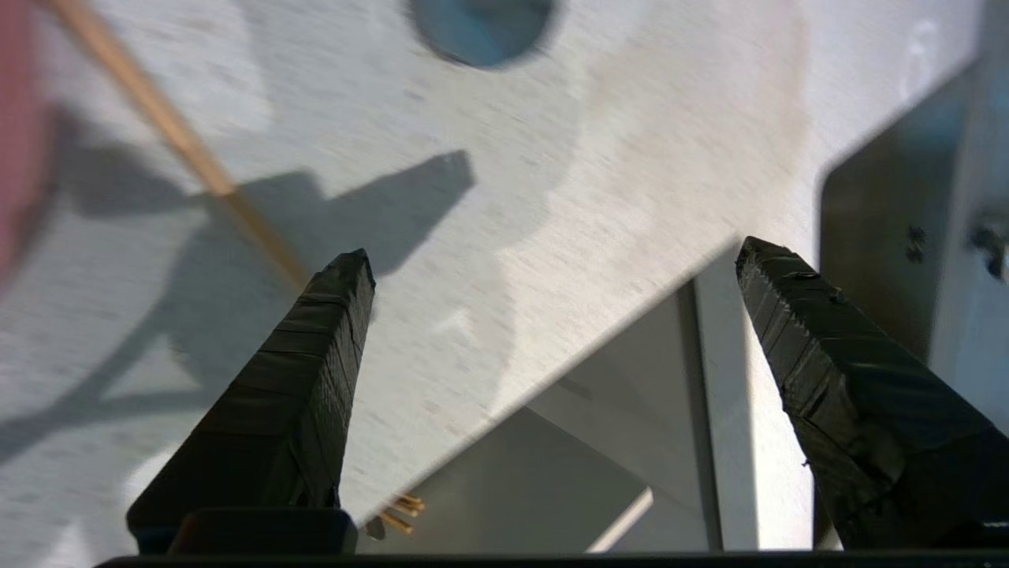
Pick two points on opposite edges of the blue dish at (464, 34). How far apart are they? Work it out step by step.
Physical span ≈ 4.2 cm
Edge pixels: (419, 34), (544, 34)
Span in pixels = 544 - 419 = 125 px
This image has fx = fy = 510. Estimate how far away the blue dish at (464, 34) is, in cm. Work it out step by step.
Depth = focal length × physical span / span in pixels = 510 × 4.2 / 125 = 17.1 cm
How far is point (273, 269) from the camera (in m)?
0.160
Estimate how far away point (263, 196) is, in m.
0.153
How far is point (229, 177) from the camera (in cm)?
14.7
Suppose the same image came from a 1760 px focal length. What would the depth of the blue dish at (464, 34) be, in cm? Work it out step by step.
Depth = focal length × physical span / span in pixels = 1760 × 4.2 / 125 = 59.1 cm
